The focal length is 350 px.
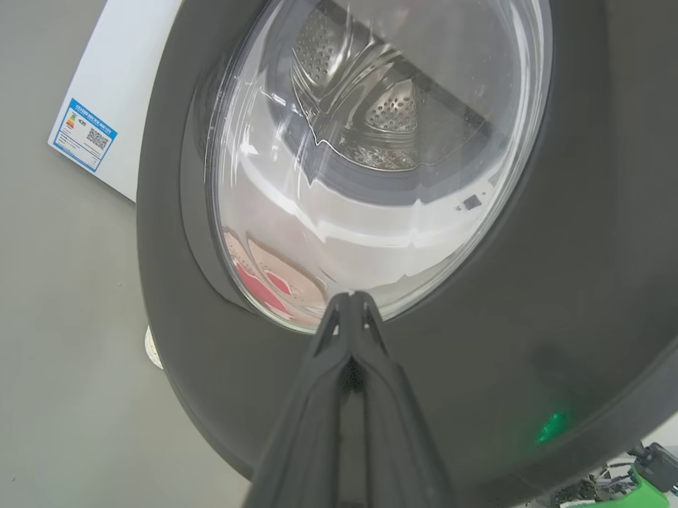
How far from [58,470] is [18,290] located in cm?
23.1

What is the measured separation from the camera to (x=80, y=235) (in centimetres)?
53.4

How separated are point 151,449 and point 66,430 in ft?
0.374

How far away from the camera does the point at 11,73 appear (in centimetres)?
53.5

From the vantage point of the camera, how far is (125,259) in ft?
1.886

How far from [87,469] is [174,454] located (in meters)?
0.114

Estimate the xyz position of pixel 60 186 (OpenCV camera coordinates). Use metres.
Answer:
(-0.437, -0.106, 0.537)

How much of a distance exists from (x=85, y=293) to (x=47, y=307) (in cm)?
5.0

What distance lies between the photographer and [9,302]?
1.431 feet

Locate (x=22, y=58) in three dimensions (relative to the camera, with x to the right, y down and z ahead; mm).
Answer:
(-532, -328, 555)

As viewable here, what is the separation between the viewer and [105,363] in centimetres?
49.6

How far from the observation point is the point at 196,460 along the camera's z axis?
0.538m

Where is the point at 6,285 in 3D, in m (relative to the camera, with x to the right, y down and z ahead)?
(-0.428, 0.041, 0.440)

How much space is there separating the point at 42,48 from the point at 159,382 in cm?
62.2

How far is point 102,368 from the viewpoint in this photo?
49.1 centimetres

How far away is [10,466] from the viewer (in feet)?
1.248

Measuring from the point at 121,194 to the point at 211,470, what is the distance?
0.486 metres

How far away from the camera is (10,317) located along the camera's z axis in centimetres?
43.2
